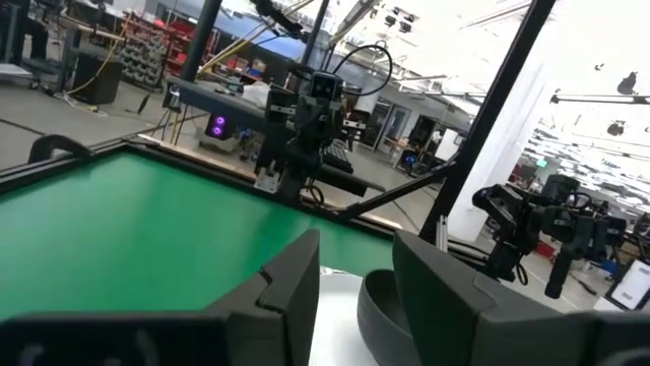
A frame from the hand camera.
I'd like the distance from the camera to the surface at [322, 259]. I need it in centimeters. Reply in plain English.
Along the camera's viewing axis, the surface at [322, 259] is 57.0cm out.
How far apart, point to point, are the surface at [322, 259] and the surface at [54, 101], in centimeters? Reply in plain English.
The distance of the surface at [322, 259] from the surface at [54, 101] is about 404.6cm.
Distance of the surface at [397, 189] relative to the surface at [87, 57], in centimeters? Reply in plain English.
The distance of the surface at [87, 57] from the surface at [397, 189] is about 415.7cm.
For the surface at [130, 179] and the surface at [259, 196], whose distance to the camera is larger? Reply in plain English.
Of the pair the surface at [130, 179] and the surface at [259, 196], the one farther out is the surface at [259, 196].
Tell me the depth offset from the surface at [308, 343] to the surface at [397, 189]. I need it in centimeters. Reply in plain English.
The distance from the camera to the surface at [397, 189] exceeds that to the surface at [308, 343] by 70.5cm.
